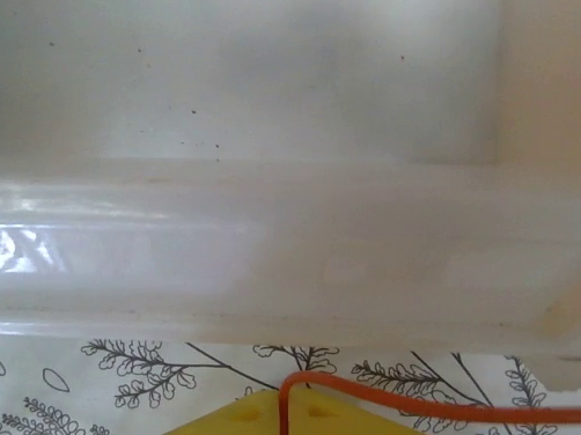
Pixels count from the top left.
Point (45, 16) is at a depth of 0.09 meters.
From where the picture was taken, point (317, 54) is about 0.09 meters away.
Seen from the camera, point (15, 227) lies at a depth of 0.05 meters.
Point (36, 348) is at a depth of 0.09 meters.
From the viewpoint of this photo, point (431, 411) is 0.09 meters away.
